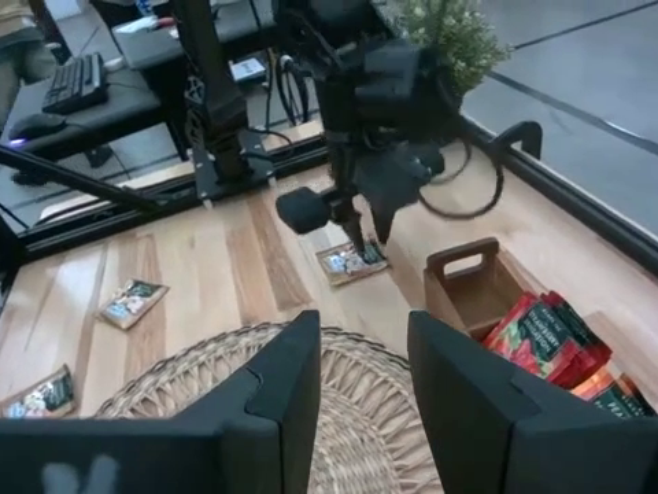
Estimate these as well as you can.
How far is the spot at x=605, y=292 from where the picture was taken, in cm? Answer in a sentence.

In this image, the depth of the spot at x=605, y=292 is roughly 43.0 cm.

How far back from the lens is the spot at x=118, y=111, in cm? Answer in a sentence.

From where the picture was taken, the spot at x=118, y=111 is about 95.1 cm away.

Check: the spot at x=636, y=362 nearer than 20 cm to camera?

Nope

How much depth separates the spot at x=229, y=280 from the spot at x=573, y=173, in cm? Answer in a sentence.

The camera's distance to the spot at x=573, y=173 is greater than its distance to the spot at x=229, y=280 by 139.8 cm.

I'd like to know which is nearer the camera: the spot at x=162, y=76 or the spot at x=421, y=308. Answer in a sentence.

Between the spot at x=162, y=76 and the spot at x=421, y=308, the lens is nearest to the spot at x=421, y=308.

